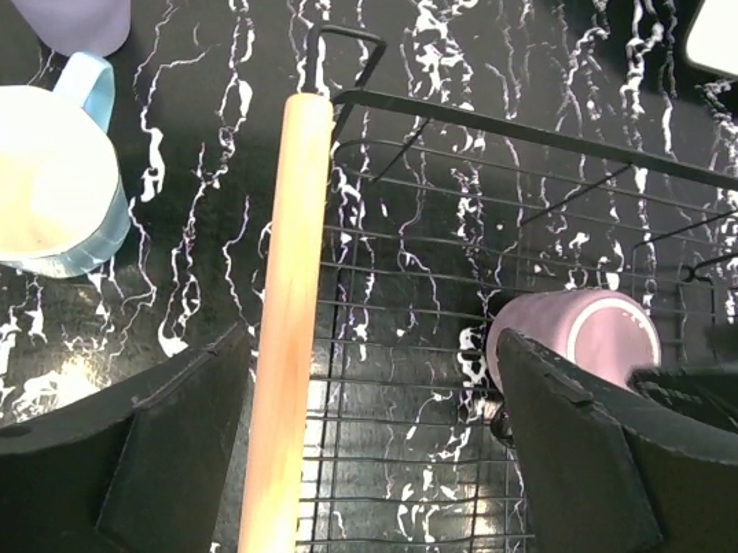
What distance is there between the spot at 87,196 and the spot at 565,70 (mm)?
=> 422 mm
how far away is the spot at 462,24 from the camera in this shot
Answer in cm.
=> 46 cm
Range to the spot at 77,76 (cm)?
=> 27 cm
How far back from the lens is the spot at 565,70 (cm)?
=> 49 cm
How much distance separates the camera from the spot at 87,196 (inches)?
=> 10 in
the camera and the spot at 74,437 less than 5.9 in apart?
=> Yes
